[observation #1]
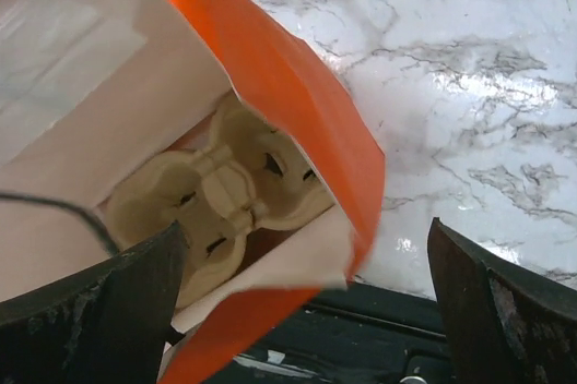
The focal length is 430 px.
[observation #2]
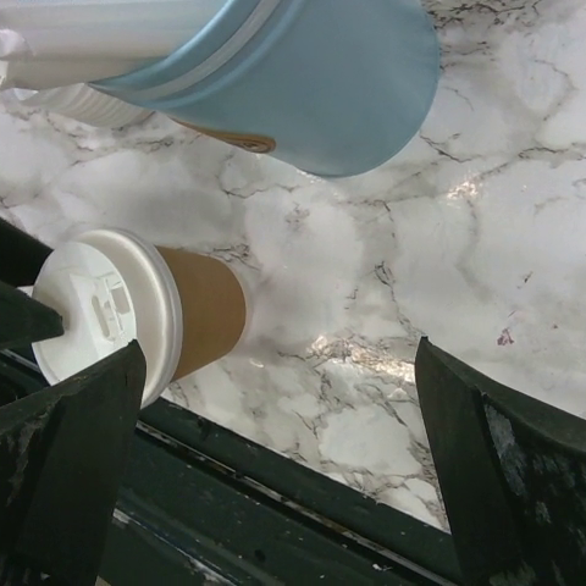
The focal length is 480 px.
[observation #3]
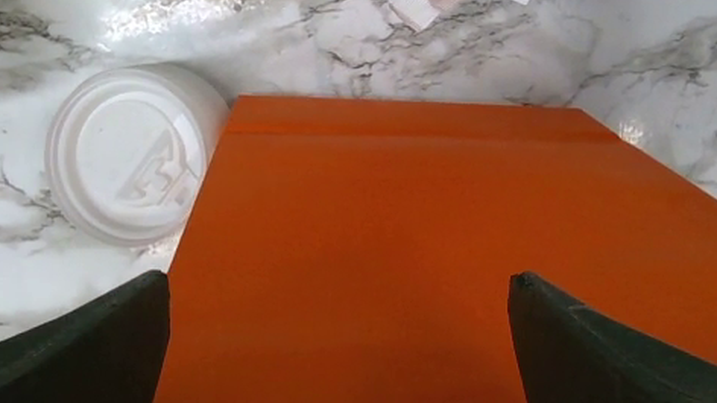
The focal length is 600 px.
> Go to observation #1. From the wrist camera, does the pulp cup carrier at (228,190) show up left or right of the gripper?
Should be left.
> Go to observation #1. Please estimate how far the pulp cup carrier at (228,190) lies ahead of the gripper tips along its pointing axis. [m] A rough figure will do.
About 0.11 metres, forward only.
